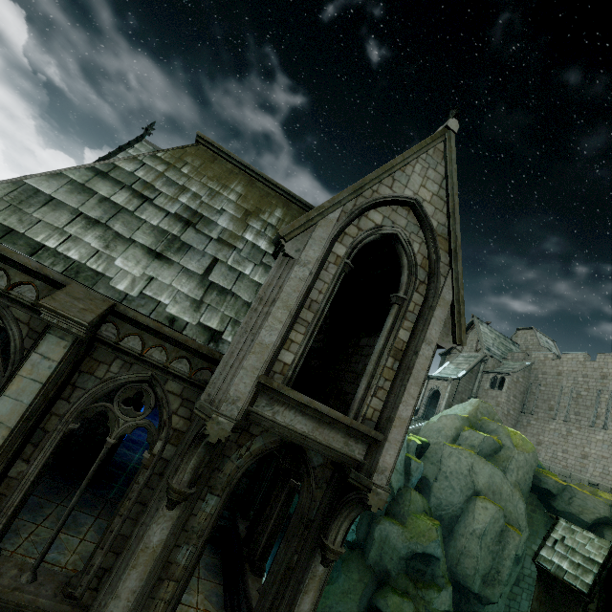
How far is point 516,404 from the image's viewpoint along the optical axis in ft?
112

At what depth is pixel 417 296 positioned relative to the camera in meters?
7.95

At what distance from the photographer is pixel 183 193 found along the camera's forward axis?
29.1 feet

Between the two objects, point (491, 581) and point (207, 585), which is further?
point (491, 581)

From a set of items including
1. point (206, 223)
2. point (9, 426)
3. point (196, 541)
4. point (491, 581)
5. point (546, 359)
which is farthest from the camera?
point (546, 359)

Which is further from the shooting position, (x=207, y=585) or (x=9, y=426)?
(x=207, y=585)

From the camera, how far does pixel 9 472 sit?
5.92 metres

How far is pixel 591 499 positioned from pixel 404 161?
28.3 meters

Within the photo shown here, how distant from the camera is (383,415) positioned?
7156 mm

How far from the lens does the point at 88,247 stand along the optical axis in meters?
6.87

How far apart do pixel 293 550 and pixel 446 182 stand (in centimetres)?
1020

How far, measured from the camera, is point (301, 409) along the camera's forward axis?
6.53 metres

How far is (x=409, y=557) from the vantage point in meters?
19.5

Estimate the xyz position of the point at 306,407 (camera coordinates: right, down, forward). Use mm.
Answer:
(10, 2189, 6578)

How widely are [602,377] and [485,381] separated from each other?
1061cm

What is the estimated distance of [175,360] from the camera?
22.0ft

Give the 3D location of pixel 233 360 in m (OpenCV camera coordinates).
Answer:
(-1.49, 1.12, 6.34)

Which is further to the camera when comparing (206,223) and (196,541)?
(206,223)

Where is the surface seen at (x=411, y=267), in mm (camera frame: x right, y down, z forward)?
(2781, -1019, 8055)

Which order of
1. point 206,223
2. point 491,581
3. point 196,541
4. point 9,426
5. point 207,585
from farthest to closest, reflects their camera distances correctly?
point 491,581 > point 207,585 > point 206,223 > point 196,541 > point 9,426

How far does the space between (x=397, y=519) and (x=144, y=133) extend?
2685 cm

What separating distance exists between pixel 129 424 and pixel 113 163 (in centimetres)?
674

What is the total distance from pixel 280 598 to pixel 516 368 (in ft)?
123
